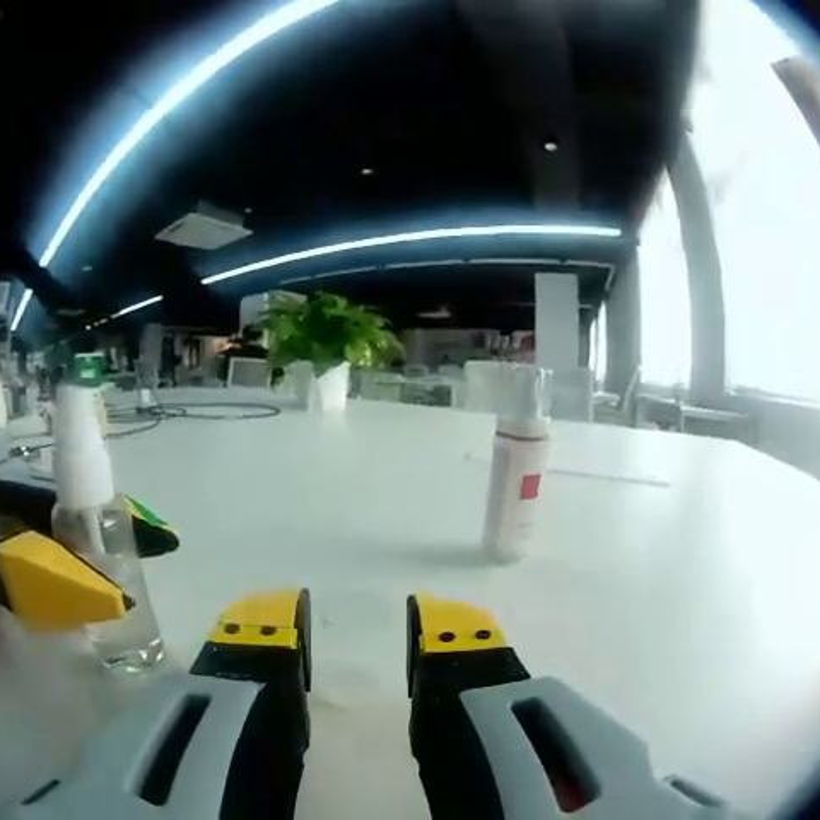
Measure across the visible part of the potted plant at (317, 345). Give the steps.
Actual span ≈ 25.5 cm
Opposite edges: (287, 374), (360, 306)
Span in pixels = √((360 - 287)² + (374 - 306)²) = 100 px
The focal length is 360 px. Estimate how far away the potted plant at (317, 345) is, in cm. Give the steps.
Distance = focal length · actual span / span in pixels = 360 · 25.5 / 100 = 91.8 cm
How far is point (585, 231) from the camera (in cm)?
283.3
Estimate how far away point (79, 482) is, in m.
0.088
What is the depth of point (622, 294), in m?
3.260
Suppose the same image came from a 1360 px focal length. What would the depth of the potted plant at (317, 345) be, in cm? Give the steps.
Distance = focal length · actual span / span in pixels = 1360 · 25.5 / 100 = 346.8 cm
